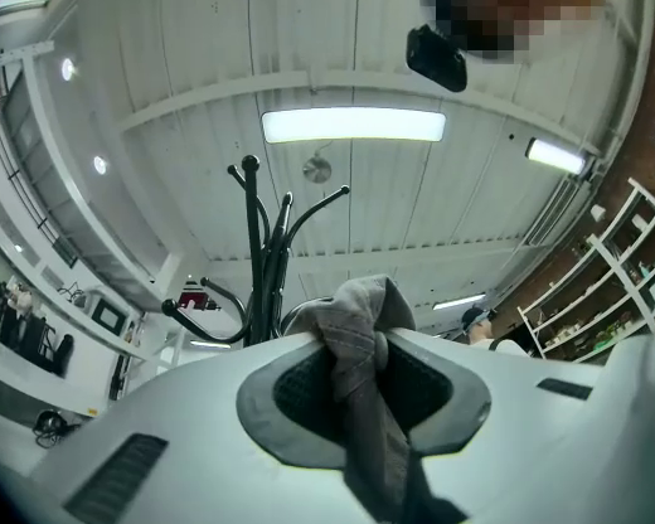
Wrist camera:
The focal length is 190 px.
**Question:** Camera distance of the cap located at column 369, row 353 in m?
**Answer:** 0.09

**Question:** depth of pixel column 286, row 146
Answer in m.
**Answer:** 1.36

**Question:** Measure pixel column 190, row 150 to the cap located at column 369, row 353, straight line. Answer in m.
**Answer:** 2.00

